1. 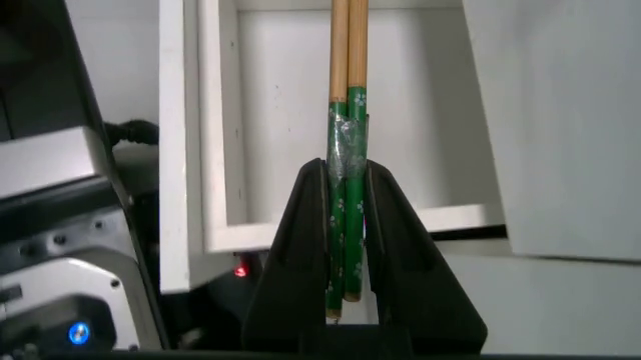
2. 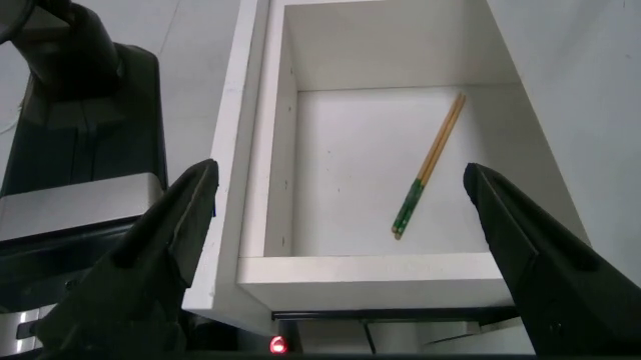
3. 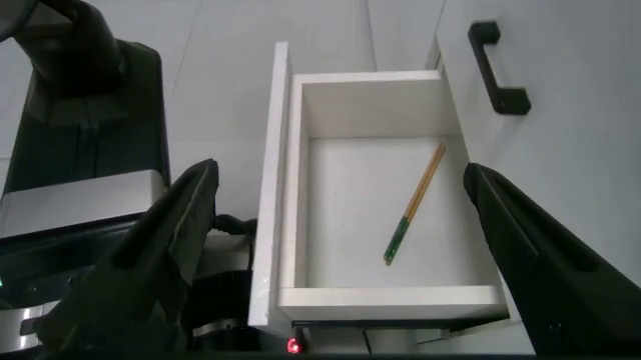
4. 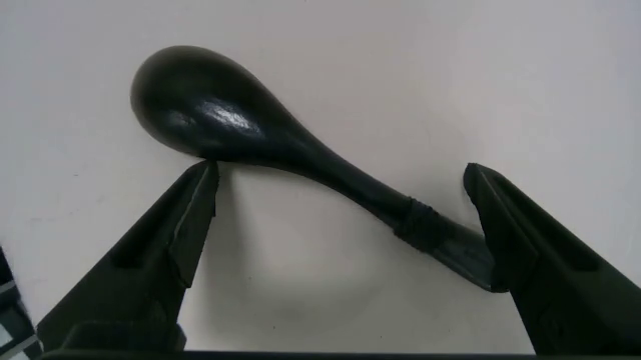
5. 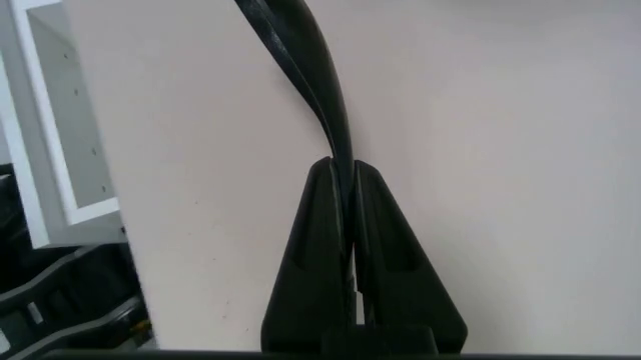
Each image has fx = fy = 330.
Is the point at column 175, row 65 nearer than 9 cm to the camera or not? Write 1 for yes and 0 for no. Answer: 0
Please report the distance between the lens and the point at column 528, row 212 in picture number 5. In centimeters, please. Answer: 19.4 cm
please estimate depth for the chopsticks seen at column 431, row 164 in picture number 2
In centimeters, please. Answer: 41.2 cm
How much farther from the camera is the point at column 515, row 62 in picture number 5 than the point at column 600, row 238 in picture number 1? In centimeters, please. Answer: 7.1 cm
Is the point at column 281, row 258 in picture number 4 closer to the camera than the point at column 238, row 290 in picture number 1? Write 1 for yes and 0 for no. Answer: 1
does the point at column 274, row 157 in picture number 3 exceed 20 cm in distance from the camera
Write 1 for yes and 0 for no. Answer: 1
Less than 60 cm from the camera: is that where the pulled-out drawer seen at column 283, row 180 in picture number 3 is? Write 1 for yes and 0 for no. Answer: 1
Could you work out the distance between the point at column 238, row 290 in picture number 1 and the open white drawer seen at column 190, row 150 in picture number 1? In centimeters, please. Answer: 32.3 cm
